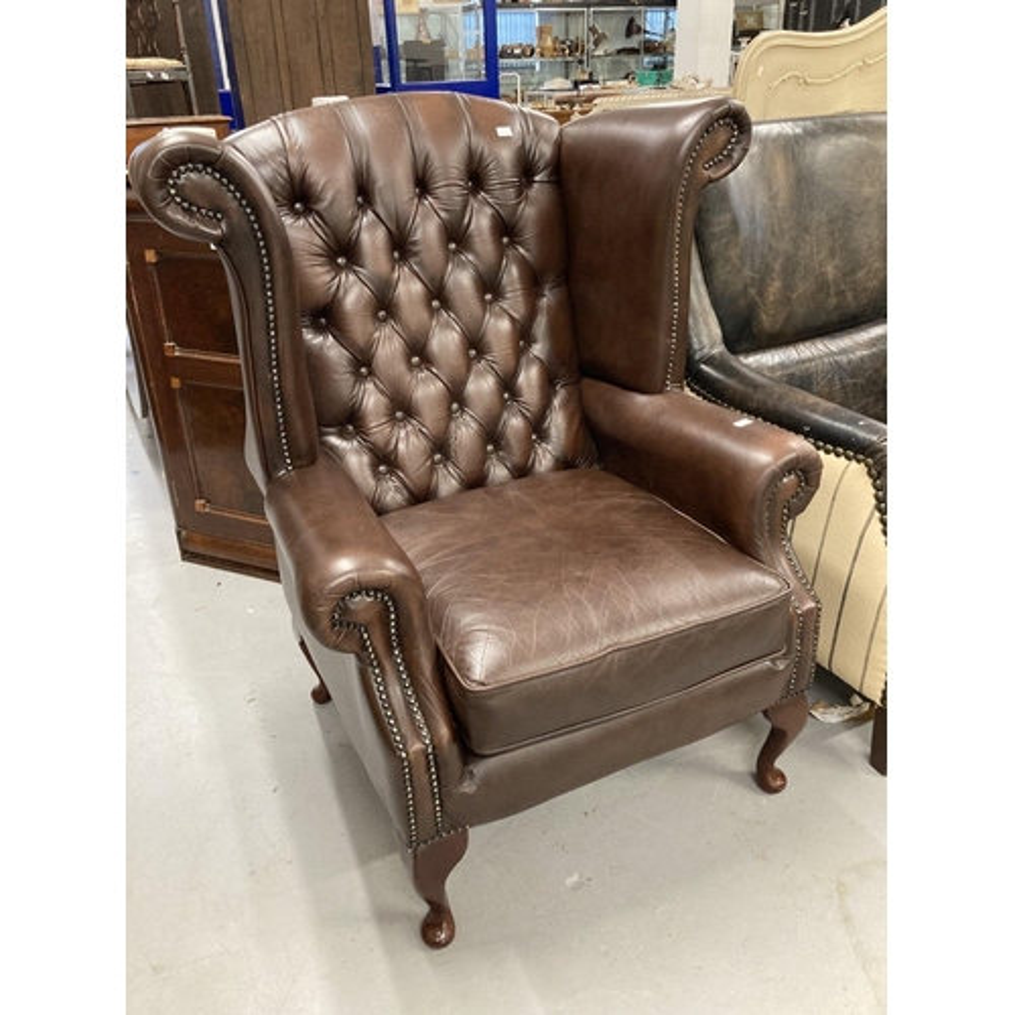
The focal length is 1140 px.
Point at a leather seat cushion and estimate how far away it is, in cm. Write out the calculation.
Location: (579, 603)
Edge pixels: (425, 587), (786, 616)
Apparent span = sqrt((786 - 425)^2 + (616 - 587)^2) = 362 px
Actual span: about 49.1 cm
Depth = focal length * actual span / apparent span = 1140 * 49.1 / 362 = 154.6 cm
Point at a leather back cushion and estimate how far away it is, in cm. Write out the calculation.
Location: (429, 289)
Edge pixels: (380, 98), (482, 484)
Apparent span = sqrt((482 - 380)^2 + (484 - 98)^2) = 399 px
Actual span: about 64.3 cm
Depth = focal length * actual span / apparent span = 1140 * 64.3 / 399 = 183.7 cm
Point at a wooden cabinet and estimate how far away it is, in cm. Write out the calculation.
Location: (195, 394)
Edge pixels: (130, 191), (232, 569)
Apparent span = sqrt((232 - 130)^2 + (569 - 191)^2) = 392 px
Actual span: about 77.5 cm
Depth = focal length * actual span / apparent span = 1140 * 77.5 / 392 = 225.4 cm
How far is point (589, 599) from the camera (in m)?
1.511
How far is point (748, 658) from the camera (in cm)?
159.6
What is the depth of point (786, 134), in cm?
209.2
